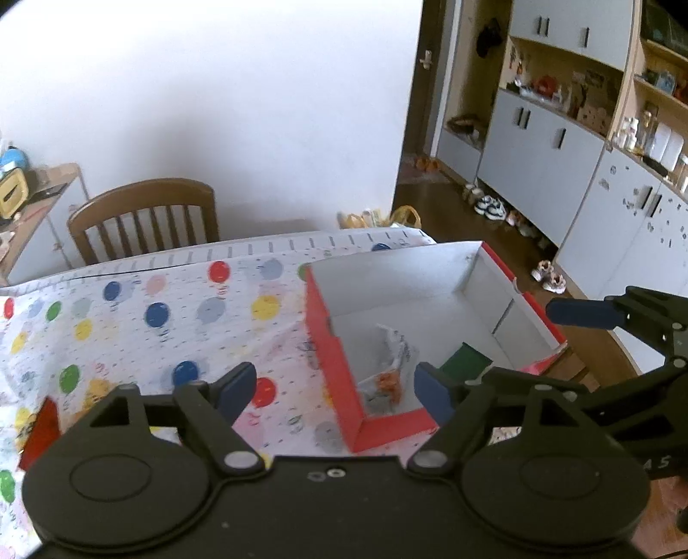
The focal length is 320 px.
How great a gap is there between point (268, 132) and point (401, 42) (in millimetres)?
597

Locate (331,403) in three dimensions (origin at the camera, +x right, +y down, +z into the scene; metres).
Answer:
(-0.008, 0.133, 0.368)

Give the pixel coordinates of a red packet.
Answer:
(41, 430)

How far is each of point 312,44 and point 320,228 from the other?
2.572 ft

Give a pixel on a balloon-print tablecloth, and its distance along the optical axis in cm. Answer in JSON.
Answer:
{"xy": [172, 310], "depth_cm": 45.2}

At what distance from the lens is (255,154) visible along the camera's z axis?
41.87 inches

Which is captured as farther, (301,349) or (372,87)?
(372,87)

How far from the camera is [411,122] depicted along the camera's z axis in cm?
267.8

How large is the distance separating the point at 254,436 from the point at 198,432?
299 mm

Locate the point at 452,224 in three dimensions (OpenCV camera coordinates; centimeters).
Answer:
(79.6, -48.0, 211.0)

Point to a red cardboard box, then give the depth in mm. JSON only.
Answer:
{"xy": [329, 327], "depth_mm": 331}

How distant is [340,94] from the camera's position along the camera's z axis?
3.241 feet

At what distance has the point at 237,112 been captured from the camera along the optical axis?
0.931 m

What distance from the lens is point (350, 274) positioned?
0.420 meters

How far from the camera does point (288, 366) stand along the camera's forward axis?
0.402m

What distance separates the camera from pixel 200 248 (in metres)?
0.557

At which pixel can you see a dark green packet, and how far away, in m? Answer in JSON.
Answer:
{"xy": [465, 363], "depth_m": 0.405}

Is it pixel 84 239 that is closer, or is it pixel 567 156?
pixel 84 239

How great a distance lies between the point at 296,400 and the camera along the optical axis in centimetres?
36.8

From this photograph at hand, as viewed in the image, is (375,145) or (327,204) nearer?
(375,145)

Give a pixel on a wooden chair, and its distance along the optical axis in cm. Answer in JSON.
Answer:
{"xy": [146, 219], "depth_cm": 78.2}

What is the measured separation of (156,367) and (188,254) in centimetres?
23.9
